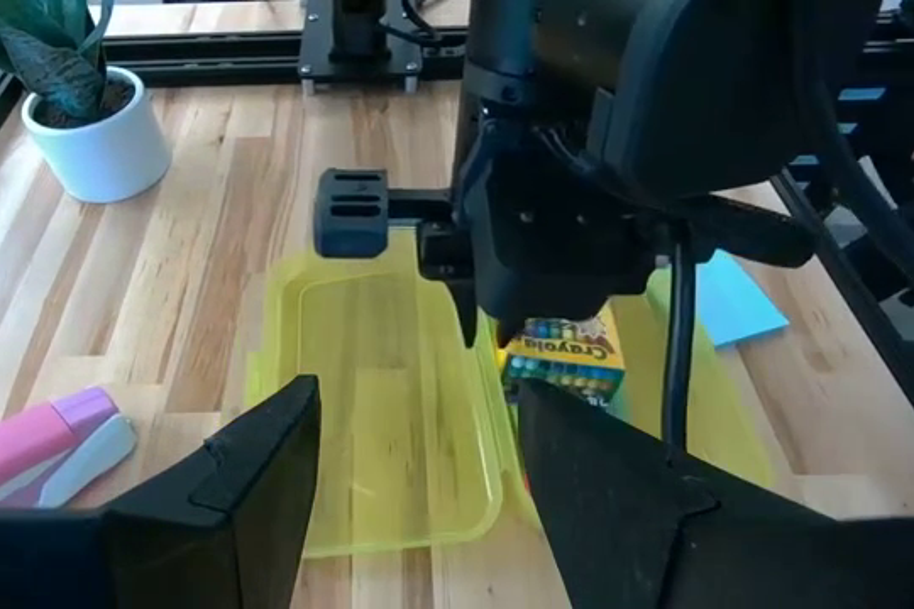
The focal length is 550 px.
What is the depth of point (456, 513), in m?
0.315
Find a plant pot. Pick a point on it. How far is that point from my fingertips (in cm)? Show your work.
Where the fingertips would meet: at (430, 405), depth ≈ 11.0 cm
Plant pot: at (107, 158), depth ≈ 44.5 cm
Forward = object depth − fingertip depth = 44.5 − 11.0 = 33.5 cm
Right of the fingertips ≈ -23.3 cm
Down from the fingertips ≈ -14.3 cm
Distance = √(forward² + right² + down²) = √(33.5² + (-23.3)² + (-14.3)²) = 43.2 cm
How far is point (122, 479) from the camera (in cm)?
33.1
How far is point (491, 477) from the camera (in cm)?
32.6
